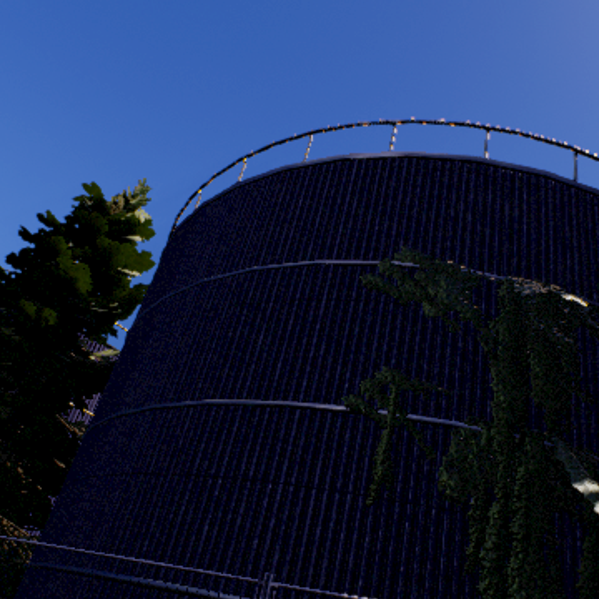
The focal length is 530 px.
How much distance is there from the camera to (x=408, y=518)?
7.49 meters

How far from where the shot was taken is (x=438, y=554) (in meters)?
7.15

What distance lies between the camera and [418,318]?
946 cm

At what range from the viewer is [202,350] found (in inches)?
423

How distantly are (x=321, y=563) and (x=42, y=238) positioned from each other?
14.2 meters

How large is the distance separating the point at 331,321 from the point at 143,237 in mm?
12756

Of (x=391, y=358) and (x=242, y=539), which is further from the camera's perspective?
(x=391, y=358)

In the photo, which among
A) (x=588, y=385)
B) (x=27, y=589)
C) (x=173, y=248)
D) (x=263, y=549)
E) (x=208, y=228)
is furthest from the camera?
(x=173, y=248)

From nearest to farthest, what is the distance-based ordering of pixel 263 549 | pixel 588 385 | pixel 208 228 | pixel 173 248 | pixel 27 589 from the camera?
pixel 263 549 < pixel 588 385 < pixel 27 589 < pixel 208 228 < pixel 173 248

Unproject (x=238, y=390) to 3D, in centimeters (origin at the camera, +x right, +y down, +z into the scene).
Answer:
(-109, 166, 959)

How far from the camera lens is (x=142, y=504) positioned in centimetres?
911

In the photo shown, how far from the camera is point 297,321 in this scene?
10.0 m

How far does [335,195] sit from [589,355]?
6011mm

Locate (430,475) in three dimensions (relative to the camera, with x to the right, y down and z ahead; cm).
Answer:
(200, 268, 782)

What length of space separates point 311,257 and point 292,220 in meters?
1.34

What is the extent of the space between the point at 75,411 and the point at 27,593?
12315 millimetres

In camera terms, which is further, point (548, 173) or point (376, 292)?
point (548, 173)

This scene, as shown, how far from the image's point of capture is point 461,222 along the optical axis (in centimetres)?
1066

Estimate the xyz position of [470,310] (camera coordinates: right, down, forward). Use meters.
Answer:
(3.05, 0.20, 9.37)

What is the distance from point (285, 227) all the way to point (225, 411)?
439 cm

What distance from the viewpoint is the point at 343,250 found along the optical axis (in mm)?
10747

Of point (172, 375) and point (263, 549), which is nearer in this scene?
point (263, 549)

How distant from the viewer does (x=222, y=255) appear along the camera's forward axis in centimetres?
1239
